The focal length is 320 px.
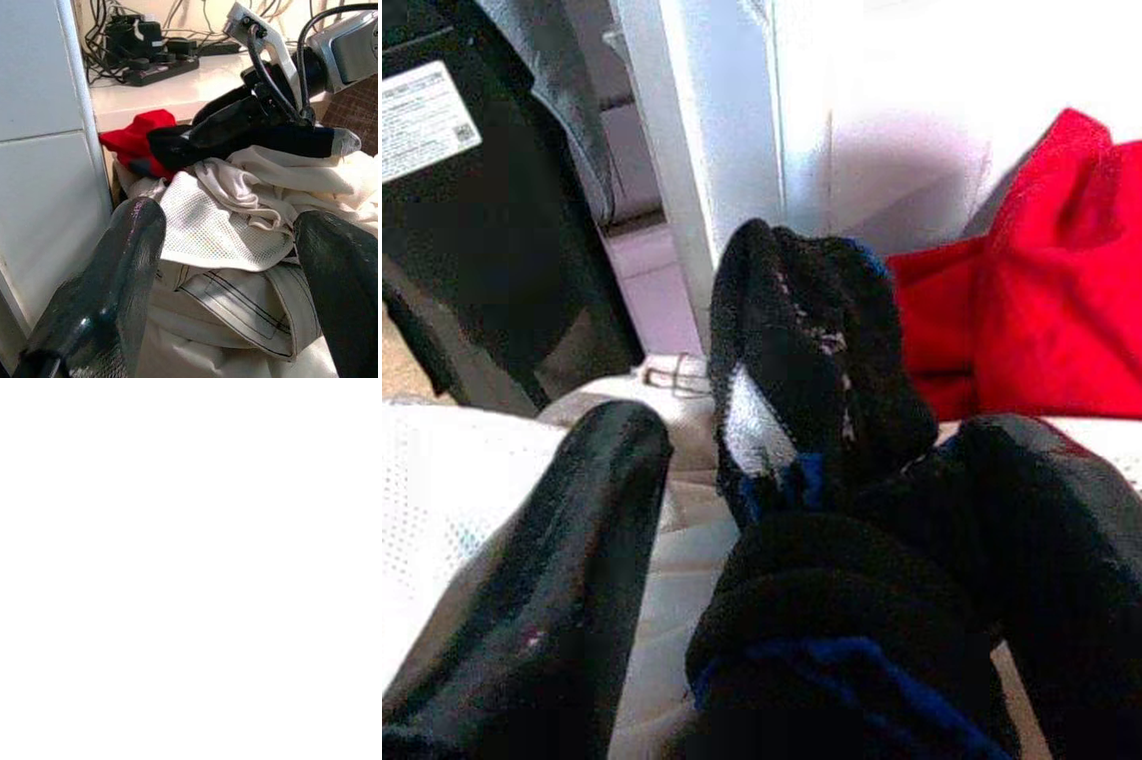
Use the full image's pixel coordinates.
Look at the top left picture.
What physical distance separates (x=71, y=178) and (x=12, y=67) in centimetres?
11.9

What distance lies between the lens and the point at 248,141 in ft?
1.079

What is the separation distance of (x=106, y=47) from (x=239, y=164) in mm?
709

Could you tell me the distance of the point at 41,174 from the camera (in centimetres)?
33.2

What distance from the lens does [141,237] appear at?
3.08 inches

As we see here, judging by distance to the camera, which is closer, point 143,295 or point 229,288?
point 143,295

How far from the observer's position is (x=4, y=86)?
0.925 ft

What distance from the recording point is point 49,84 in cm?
29.4

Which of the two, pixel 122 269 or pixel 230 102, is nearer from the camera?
pixel 122 269

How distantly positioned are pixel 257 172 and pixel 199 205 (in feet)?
0.222

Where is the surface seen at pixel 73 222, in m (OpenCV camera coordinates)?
(-0.133, 0.039, 0.373)

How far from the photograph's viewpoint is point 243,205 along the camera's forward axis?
31.2cm

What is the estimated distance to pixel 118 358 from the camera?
6.2cm

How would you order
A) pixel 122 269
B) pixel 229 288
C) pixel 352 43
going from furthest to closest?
pixel 229 288 → pixel 352 43 → pixel 122 269

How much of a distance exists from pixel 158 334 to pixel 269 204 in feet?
0.623

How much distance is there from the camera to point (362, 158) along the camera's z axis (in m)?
0.398

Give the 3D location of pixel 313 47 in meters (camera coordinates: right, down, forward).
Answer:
(0.114, -0.129, 0.286)
